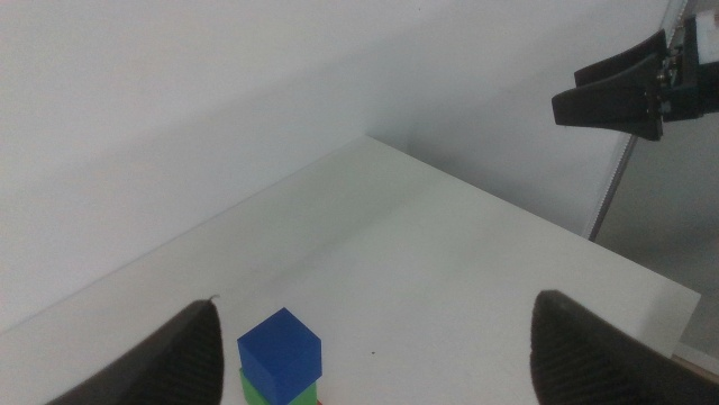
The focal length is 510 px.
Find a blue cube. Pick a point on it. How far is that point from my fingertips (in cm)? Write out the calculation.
Where the fingertips would meet: pixel (380, 327), depth ≈ 11.9 cm
Blue cube: pixel (281, 351), depth ≈ 42.1 cm
Forward = object depth - fingertip depth = 42.1 - 11.9 = 30.2 cm
Right of the fingertips ≈ -7.3 cm
Down from the fingertips ≈ 9.3 cm
Total distance = sqrt(forward^2 + right^2 + down^2) = sqrt(30.2^2 + (-7.3)^2 + 9.3^2) = 32.4 cm
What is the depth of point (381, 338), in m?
0.608
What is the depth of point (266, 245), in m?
0.732
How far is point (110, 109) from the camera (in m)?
0.584
